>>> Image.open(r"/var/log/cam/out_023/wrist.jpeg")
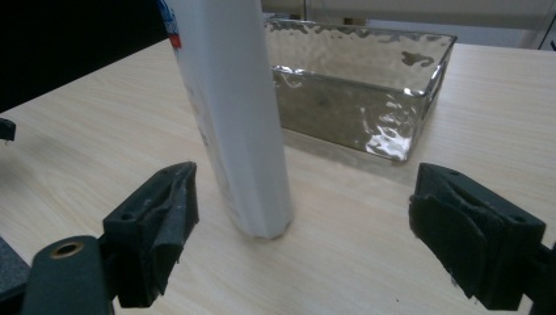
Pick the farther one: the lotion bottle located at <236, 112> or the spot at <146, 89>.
the spot at <146, 89>
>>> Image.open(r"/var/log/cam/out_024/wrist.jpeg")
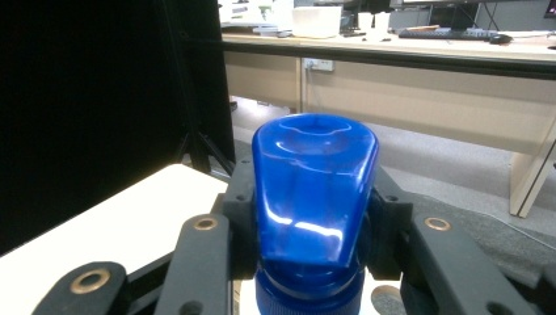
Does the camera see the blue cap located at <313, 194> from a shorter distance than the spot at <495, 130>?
yes
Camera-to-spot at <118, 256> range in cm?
approx. 45.6 cm
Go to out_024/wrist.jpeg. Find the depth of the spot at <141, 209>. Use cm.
approx. 55.5 cm
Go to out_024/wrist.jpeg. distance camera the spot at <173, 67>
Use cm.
approx. 140.7 cm
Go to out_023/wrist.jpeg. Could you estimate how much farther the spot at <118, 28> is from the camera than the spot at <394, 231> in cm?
approx. 103.7 cm
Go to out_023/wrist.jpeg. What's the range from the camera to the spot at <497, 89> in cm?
approx. 36.5 cm
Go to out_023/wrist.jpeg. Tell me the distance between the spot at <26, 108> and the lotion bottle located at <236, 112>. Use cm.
approx. 50.5 cm
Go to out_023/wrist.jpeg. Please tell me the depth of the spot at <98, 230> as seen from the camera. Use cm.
approx. 26.1 cm
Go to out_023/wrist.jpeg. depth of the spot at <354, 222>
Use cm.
approx. 23.7 cm
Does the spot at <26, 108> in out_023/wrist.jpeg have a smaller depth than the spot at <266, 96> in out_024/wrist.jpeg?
yes
